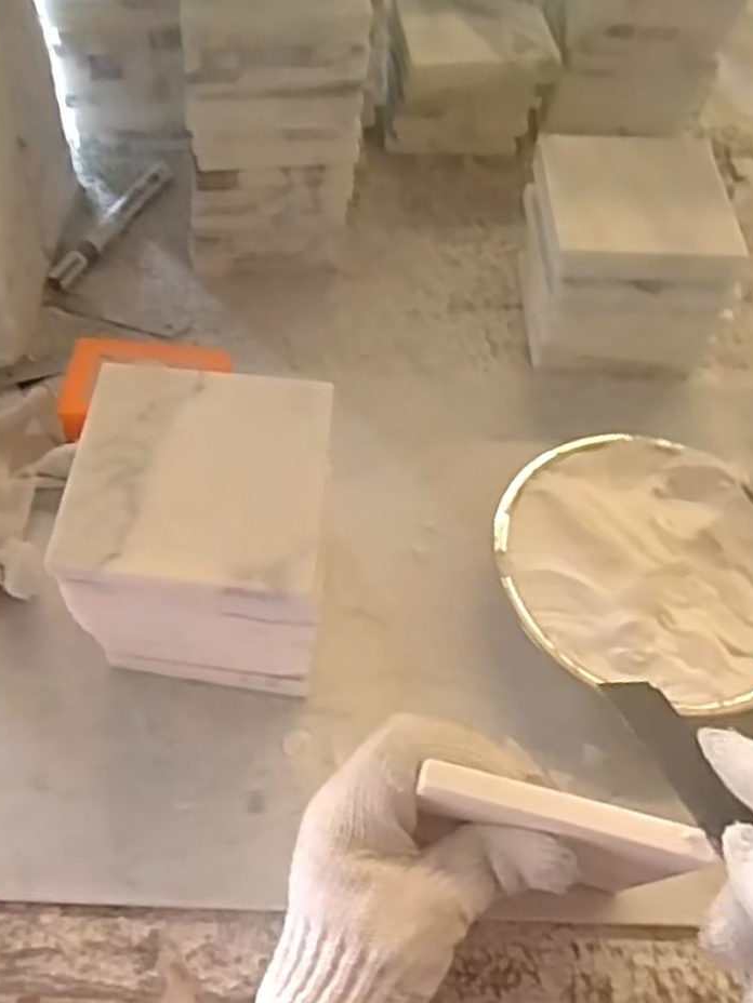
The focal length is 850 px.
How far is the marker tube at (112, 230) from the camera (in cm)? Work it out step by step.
Edge pixels: (166, 164), (52, 288)
True size ~ 12.2 cm
Size in pixels = sqrt((166 - 52)**2 + (288 - 164)**2) = 168 px
Depth = focal length * true size / size in pixels = 850 * 12.2 / 168 = 61.7 cm
